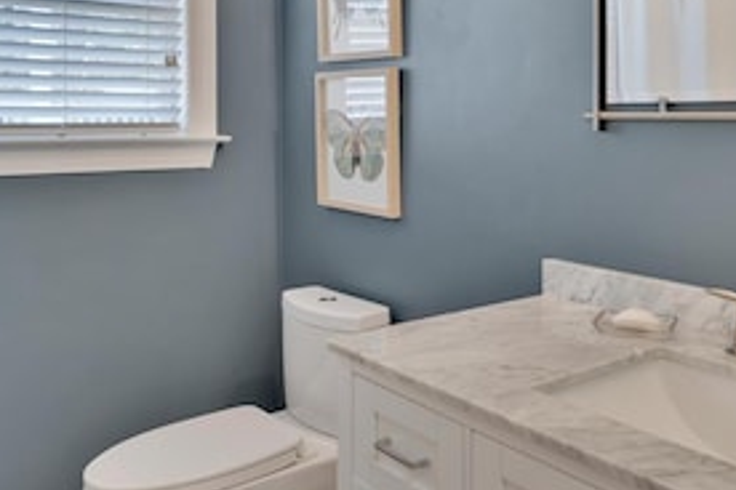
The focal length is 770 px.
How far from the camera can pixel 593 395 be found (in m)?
1.19

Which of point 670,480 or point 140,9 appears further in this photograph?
point 140,9

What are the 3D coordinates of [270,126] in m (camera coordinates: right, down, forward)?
(-0.31, -0.41, 2.68)

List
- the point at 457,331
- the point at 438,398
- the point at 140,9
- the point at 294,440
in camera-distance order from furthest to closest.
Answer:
the point at 140,9 → the point at 294,440 → the point at 457,331 → the point at 438,398

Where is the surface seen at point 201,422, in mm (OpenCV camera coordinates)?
(-413, 447, 2253)

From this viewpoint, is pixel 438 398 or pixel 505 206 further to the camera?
pixel 505 206

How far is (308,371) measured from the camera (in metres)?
2.34

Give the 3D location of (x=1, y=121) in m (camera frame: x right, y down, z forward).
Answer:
(-0.96, -0.35, 2.27)

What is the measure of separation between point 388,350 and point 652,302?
0.51 metres

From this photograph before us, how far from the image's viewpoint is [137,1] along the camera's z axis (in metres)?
2.42

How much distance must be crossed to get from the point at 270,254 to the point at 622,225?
1470 mm

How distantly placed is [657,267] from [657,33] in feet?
1.48

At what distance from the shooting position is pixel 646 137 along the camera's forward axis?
1.43 metres

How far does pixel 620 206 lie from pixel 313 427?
119cm

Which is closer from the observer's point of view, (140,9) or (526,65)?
(526,65)

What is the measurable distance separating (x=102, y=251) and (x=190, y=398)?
54 centimetres

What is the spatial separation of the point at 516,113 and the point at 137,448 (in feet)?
3.98

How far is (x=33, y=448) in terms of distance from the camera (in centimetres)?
245

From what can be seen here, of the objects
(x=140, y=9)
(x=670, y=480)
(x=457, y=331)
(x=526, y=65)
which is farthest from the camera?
(x=140, y=9)

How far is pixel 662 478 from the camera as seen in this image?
2.69 feet

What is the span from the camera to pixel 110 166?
2413 mm

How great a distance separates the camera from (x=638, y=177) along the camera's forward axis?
1.46 meters

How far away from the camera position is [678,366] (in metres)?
1.24
